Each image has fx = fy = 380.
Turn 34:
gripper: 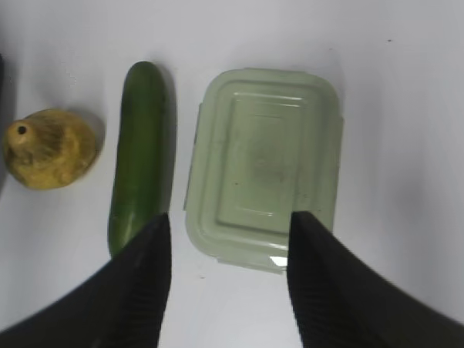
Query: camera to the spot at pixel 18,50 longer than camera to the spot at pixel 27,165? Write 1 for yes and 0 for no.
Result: 1
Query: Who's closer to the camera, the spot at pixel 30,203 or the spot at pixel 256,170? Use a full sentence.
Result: Weighing the spot at pixel 30,203 against the spot at pixel 256,170 for camera distance, the nearer is the spot at pixel 256,170.
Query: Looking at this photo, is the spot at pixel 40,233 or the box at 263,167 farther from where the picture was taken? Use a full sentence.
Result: Looking at the spot at pixel 40,233 and the box at 263,167, the one further back is the spot at pixel 40,233.
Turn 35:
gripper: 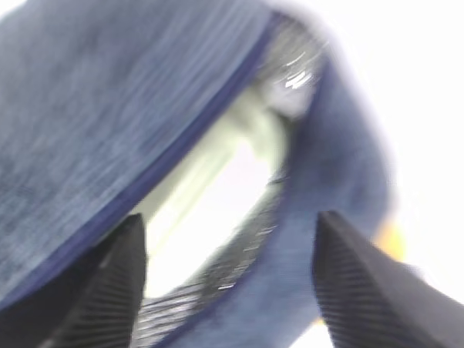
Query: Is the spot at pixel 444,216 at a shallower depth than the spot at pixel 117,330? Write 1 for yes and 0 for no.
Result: 0
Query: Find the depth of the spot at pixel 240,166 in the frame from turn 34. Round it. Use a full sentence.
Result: The camera is separated from the spot at pixel 240,166 in the frame from turn 34 by 11 inches.
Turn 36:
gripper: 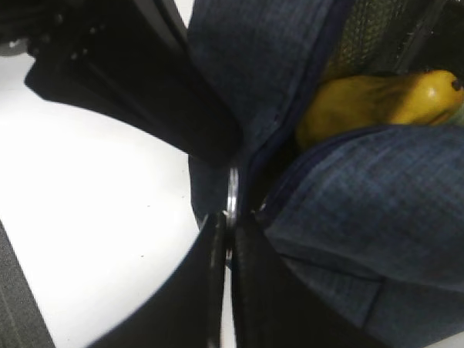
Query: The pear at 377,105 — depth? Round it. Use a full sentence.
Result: In this image, the depth of the pear at 377,105 is roughly 8 inches.
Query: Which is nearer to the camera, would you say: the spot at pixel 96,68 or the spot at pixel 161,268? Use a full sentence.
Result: Of the two, the spot at pixel 96,68 and the spot at pixel 161,268, the one nearest the camera is the spot at pixel 96,68.
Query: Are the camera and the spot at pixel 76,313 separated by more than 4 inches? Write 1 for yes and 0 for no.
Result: 1
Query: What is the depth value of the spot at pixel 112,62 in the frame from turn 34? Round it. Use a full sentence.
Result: The z-distance from the camera to the spot at pixel 112,62 in the frame from turn 34 is 14 inches.
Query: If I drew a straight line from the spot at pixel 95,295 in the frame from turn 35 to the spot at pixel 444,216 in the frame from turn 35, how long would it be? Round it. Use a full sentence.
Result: The spot at pixel 95,295 in the frame from turn 35 and the spot at pixel 444,216 in the frame from turn 35 sit about 7 inches from each other.
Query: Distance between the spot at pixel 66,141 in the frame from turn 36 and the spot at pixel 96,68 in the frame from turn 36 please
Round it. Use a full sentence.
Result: A string stretched from the spot at pixel 66,141 in the frame from turn 36 to the spot at pixel 96,68 in the frame from turn 36 would measure 10 inches.
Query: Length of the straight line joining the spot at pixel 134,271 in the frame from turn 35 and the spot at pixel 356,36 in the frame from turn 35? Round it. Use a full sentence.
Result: The distance of the spot at pixel 134,271 in the frame from turn 35 from the spot at pixel 356,36 in the frame from turn 35 is about 7 inches.
